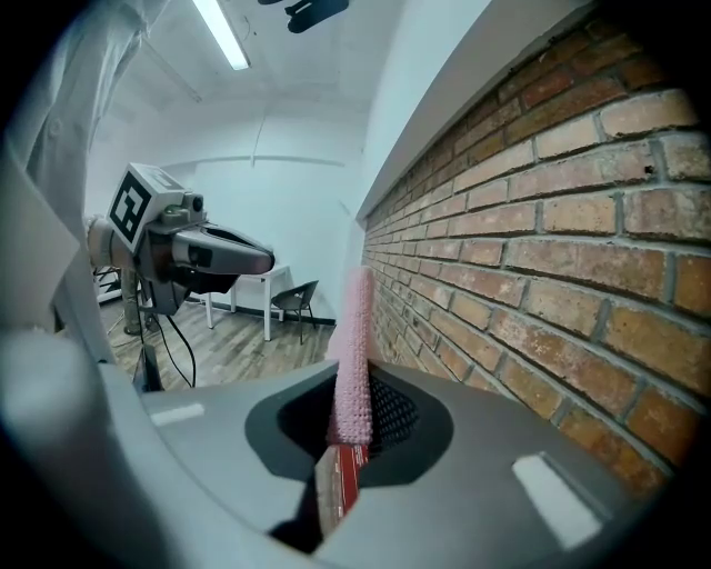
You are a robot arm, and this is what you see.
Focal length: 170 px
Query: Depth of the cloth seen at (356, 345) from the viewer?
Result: ~9.3 cm
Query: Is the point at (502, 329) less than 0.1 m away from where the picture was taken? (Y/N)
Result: N
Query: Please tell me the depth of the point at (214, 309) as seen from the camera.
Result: ~207.5 cm
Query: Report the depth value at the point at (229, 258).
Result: ~14.6 cm
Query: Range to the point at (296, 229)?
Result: ~200.3 cm
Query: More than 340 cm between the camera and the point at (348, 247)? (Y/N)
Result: N
